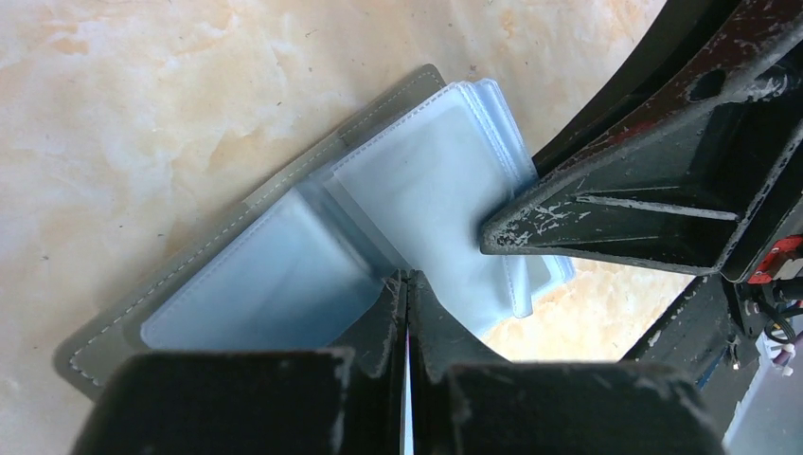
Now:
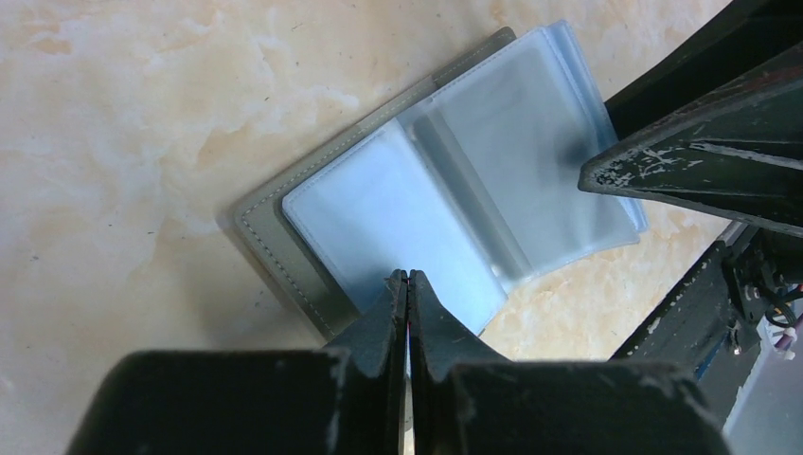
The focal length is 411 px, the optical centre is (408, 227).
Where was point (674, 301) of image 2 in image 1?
[675, 315]
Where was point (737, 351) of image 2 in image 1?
[736, 366]
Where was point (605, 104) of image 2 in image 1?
moved
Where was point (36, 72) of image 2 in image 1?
[53, 72]
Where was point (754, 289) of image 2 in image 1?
[753, 304]
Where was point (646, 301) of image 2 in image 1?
[647, 314]
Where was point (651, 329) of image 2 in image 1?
[651, 342]
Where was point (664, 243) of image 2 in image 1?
hidden
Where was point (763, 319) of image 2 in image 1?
[762, 335]
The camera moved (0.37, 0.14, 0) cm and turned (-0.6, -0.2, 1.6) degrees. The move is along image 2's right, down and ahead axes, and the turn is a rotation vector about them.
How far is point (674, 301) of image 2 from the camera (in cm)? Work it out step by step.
In image 1: (675, 315)
Lens distortion: small
With the camera's turn undone = (675, 315) rotated by (0.6, 0.2, -1.6) degrees = (679, 303)
Disparity in x = 679 − 674 = 5 px, too small to triangulate
Depth ≈ 29.4 cm
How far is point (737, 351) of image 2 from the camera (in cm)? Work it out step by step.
In image 1: (736, 366)
Lens distortion: small
With the camera's turn undone = (736, 366) rotated by (0.6, 0.2, -1.6) degrees = (741, 352)
Disparity in x = 741 − 737 = 4 px, too small to triangulate
Depth ≈ 33.2 cm
